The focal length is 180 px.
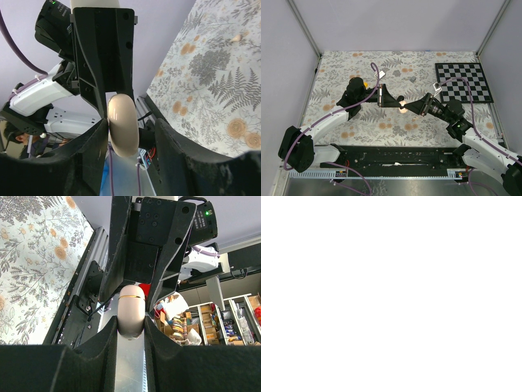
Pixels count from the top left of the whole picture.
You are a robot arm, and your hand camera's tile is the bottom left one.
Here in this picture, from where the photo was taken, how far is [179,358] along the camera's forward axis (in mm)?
42

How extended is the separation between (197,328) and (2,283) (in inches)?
159.00

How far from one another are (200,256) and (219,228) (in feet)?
1.245

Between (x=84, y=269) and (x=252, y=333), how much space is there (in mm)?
3988

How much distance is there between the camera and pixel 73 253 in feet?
1.736

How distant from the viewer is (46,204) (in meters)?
0.477

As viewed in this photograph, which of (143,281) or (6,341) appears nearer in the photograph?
(143,281)

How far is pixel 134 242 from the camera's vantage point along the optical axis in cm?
21.6

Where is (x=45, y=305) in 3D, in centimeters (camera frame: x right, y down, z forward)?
(-18.8, 2.5, 39.3)

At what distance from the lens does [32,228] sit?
1.358ft

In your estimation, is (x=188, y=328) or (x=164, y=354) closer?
(x=164, y=354)

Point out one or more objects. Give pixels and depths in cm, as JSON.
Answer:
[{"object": "case", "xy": [131, 310], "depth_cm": 13.3}]

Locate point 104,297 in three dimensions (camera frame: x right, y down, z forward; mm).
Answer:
(-25, 4, 167)

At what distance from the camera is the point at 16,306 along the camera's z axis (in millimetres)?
333

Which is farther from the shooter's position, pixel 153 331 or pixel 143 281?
pixel 143 281

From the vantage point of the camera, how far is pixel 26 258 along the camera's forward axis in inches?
14.93

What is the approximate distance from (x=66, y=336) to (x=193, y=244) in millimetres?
343

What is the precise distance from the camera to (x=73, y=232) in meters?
0.553
